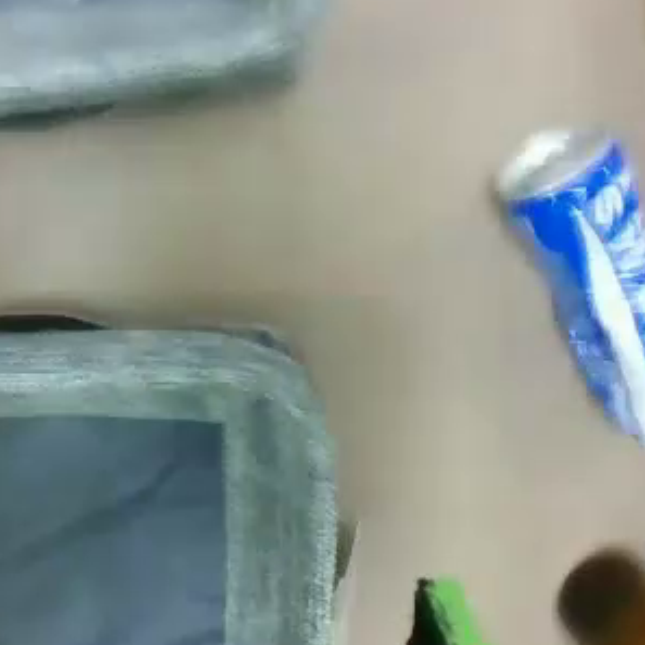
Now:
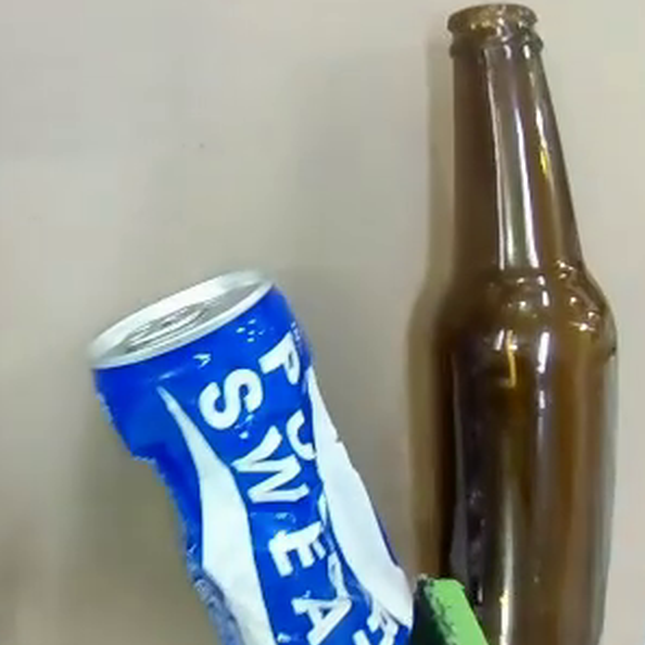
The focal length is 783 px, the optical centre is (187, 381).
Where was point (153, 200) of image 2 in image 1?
[504, 92]
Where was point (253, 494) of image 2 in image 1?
[620, 265]
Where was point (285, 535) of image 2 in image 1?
[644, 289]
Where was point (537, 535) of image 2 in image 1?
out of view
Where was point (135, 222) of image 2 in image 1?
[496, 108]
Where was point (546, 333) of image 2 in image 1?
out of view
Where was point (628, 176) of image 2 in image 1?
out of view
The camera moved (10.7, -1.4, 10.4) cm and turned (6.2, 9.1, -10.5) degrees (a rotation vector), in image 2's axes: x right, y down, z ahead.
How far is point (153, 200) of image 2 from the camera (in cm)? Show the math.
In image 1: (504, 92)
Lens distortion: too large to triangulate
Estimated depth ~ 21.2 cm
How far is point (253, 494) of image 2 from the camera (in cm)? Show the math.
In image 1: (620, 265)
Lens distortion: too large to triangulate
Estimated depth ~ 18.3 cm
